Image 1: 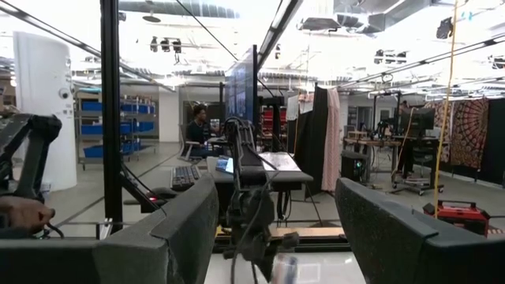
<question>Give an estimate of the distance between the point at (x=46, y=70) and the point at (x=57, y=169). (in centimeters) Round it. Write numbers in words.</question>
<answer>One hundred thirty-five centimetres.</answer>
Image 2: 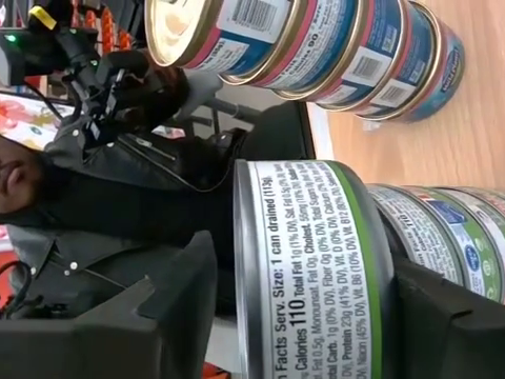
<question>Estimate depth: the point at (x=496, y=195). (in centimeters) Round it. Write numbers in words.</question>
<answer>Twenty centimetres.</answer>
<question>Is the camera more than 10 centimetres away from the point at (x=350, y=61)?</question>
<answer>Yes.</answer>
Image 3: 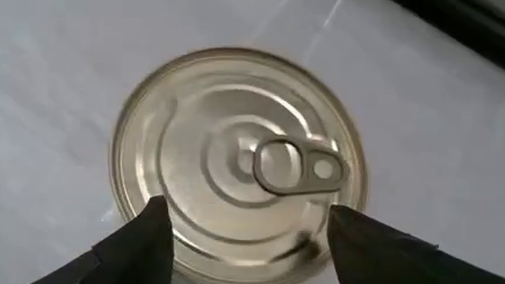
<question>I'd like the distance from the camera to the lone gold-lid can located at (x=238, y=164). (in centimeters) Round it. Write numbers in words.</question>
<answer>Thirteen centimetres.</answer>
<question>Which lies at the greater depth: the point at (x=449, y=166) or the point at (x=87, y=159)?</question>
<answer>The point at (x=449, y=166).</answer>
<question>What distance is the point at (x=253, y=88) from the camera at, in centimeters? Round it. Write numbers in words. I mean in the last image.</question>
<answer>Fourteen centimetres.</answer>
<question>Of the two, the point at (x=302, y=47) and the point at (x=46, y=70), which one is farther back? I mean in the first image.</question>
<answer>The point at (x=302, y=47).</answer>
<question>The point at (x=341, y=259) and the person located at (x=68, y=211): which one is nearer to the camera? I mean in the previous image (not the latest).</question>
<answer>The point at (x=341, y=259).</answer>
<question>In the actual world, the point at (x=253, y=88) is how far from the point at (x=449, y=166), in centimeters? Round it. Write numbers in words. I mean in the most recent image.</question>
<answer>Twelve centimetres.</answer>
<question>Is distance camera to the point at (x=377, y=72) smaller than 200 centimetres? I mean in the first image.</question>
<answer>No.</answer>
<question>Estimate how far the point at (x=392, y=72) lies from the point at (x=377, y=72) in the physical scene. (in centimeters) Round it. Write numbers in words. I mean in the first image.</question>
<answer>Twenty-six centimetres.</answer>
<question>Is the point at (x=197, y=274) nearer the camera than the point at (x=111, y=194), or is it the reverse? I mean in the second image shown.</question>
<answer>The point at (x=197, y=274).</answer>
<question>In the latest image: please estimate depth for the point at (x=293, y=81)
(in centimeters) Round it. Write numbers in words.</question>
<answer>Fourteen centimetres.</answer>
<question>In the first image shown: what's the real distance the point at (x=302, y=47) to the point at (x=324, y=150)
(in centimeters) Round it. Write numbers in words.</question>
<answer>One hundred ninety-four centimetres.</answer>
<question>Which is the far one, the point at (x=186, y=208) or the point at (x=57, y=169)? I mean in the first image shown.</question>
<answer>The point at (x=57, y=169).</answer>
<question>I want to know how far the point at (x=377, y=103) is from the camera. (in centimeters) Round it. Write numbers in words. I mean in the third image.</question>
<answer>Twenty-one centimetres.</answer>
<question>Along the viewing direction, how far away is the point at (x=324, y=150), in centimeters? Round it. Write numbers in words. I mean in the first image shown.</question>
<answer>Three hundred fifty-six centimetres.</answer>
